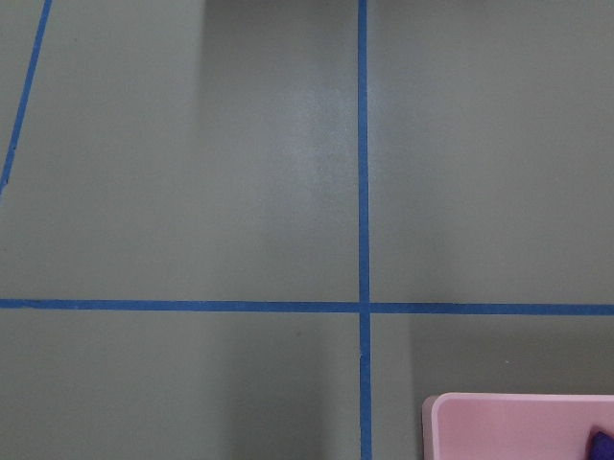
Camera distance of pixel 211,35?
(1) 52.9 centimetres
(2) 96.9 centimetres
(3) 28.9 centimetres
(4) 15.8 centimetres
1
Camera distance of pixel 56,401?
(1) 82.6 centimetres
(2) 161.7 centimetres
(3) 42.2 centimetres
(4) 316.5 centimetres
3
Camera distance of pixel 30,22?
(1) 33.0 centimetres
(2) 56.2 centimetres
2
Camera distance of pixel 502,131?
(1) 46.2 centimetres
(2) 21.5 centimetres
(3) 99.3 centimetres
1
